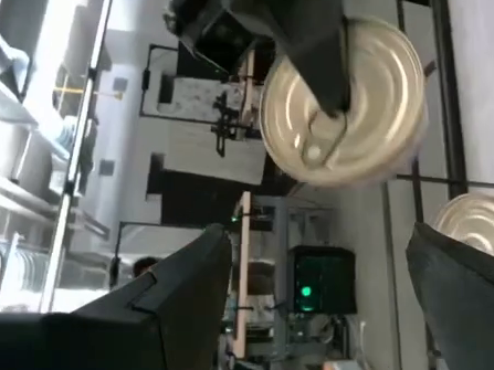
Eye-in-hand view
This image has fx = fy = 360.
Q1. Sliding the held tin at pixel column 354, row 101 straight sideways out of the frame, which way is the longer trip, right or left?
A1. left

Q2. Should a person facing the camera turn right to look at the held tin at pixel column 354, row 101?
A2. no

